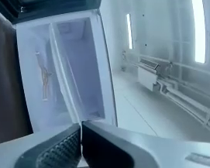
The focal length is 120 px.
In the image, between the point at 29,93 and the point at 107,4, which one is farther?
the point at 107,4

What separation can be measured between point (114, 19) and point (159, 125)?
4555mm

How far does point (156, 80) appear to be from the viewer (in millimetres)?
3270

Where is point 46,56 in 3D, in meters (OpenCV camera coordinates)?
(-0.236, -0.108, 0.422)

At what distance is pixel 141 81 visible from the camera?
409.8 cm

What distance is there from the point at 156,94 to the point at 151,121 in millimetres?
1257

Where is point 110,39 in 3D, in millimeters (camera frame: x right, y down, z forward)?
(306, -2050, 5294)

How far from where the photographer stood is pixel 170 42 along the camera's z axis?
10.107 ft

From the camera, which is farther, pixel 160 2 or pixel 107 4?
pixel 107 4

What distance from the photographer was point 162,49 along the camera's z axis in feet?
11.50

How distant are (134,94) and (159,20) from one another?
2449 mm

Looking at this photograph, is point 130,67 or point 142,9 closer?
point 142,9

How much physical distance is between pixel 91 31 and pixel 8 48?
0.760ft

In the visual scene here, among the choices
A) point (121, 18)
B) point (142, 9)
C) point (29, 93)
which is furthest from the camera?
point (121, 18)

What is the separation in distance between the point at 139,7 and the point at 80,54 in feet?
15.07

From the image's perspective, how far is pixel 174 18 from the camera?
8.730 feet

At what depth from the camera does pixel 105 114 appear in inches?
12.62

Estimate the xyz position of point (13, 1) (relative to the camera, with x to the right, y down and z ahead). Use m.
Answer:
(-0.184, -0.171, 0.158)

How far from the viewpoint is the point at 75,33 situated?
1.474 ft

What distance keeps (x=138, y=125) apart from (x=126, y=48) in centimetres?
369.2

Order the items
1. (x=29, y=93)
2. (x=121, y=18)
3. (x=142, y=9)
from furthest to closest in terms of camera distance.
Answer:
(x=121, y=18) > (x=142, y=9) > (x=29, y=93)

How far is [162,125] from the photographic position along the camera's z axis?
2665 millimetres

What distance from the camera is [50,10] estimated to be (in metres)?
0.23
